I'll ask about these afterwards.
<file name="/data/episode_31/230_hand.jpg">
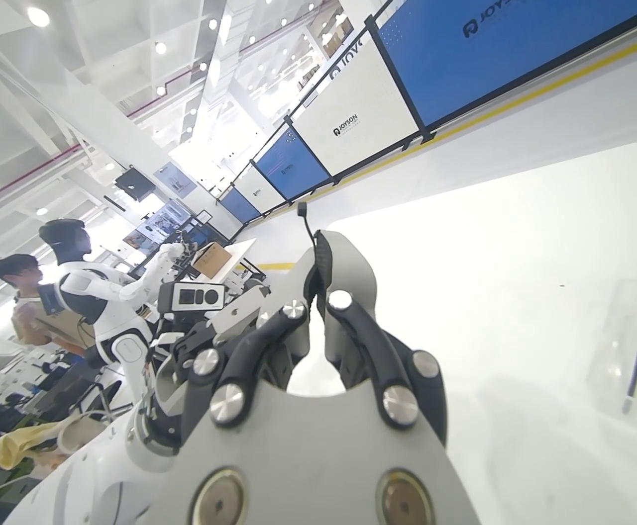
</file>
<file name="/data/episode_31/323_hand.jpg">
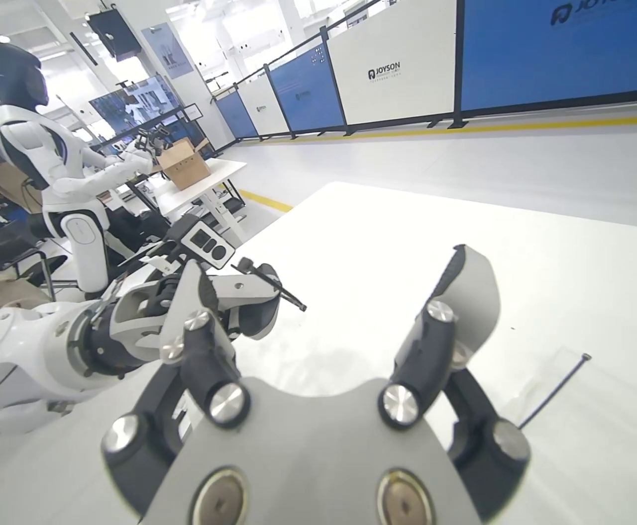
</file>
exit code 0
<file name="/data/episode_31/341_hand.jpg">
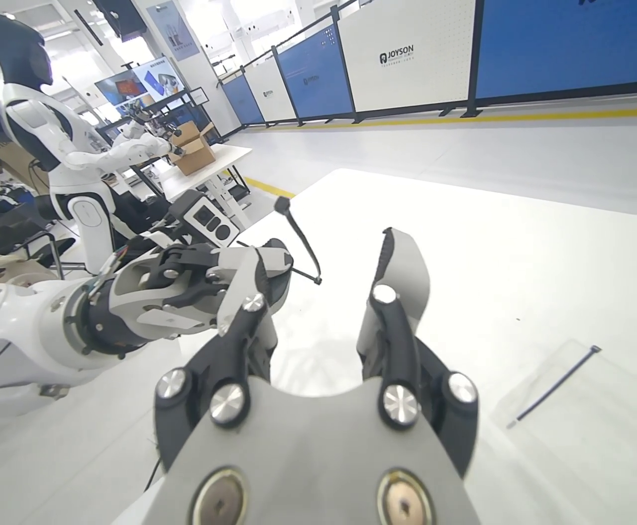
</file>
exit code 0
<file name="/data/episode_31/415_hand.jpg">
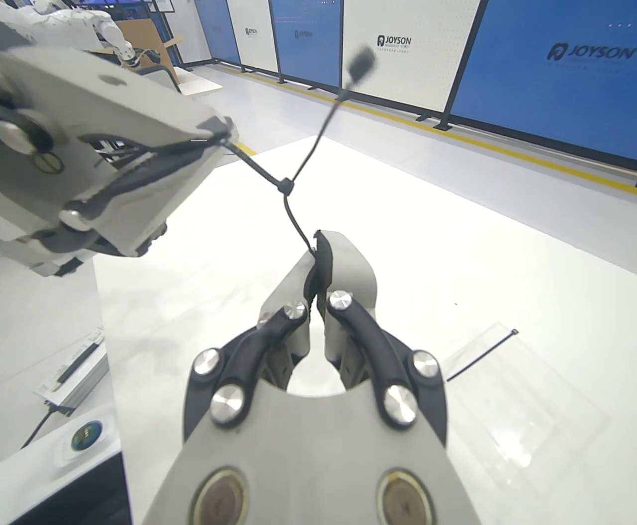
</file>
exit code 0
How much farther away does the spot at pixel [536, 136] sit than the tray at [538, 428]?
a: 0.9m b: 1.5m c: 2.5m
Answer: b
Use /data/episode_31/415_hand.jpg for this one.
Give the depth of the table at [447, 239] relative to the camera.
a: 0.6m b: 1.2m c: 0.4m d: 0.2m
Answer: c
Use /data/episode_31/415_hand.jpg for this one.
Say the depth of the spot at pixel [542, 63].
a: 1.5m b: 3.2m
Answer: a
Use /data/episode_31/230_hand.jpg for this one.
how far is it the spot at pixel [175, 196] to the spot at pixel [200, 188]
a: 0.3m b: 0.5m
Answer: b
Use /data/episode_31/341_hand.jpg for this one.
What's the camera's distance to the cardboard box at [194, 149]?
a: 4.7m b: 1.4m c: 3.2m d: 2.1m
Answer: b
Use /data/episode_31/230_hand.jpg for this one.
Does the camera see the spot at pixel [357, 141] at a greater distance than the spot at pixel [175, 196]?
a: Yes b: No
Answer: b
